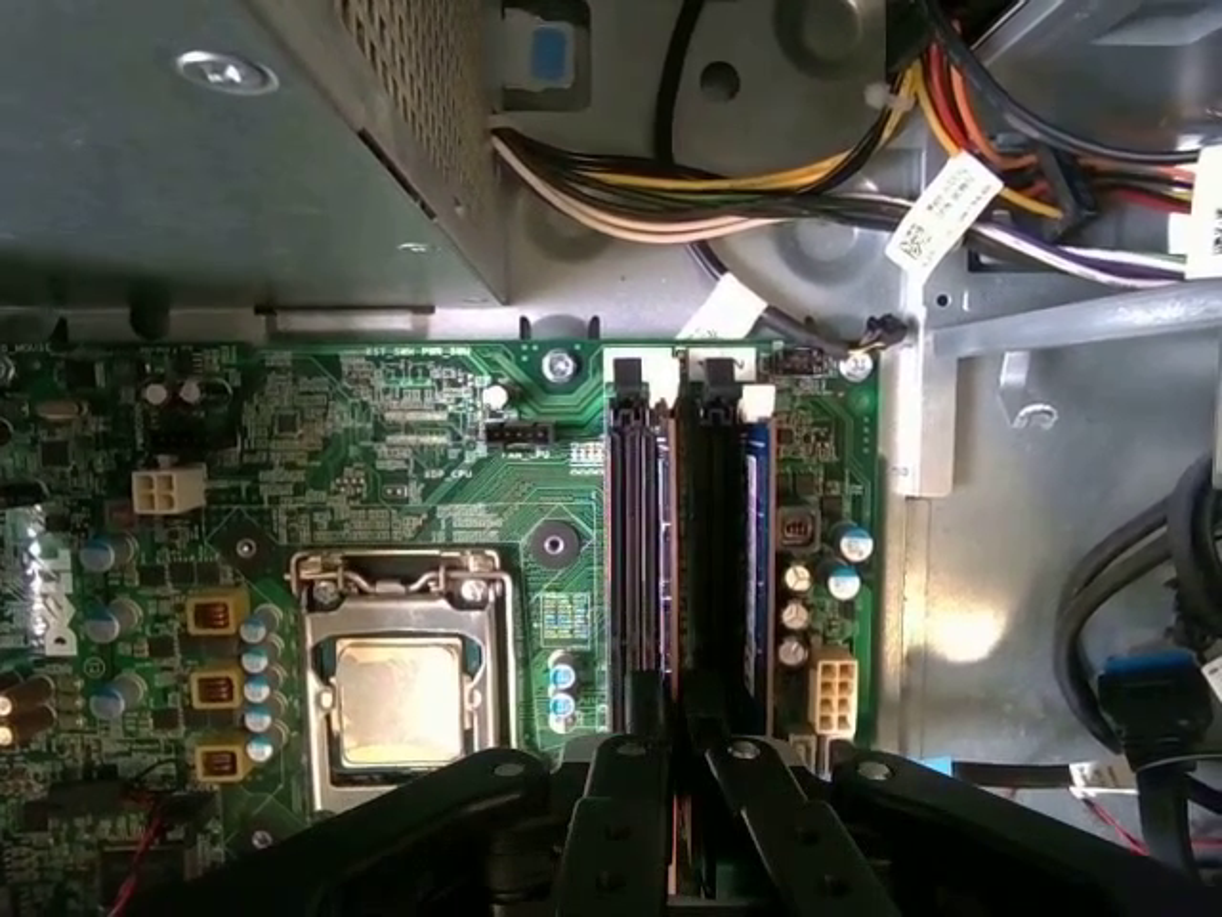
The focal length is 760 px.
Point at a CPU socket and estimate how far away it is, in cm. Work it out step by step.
Position in the image: (409, 629)
Edges: (306, 683), (513, 663)
Span in pixels = sqrt((513 - 306)**2 + (683 - 663)**2) = 208 px
Real span ~ 5.0 cm
Distance from the camera = focal length * real span / span in pixels = 760 * 5.0 / 208 = 18.3 cm
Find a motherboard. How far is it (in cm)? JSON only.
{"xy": [308, 574], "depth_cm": 18.1}
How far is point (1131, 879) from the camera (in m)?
0.079
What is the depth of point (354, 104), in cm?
6.3
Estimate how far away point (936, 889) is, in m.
0.096
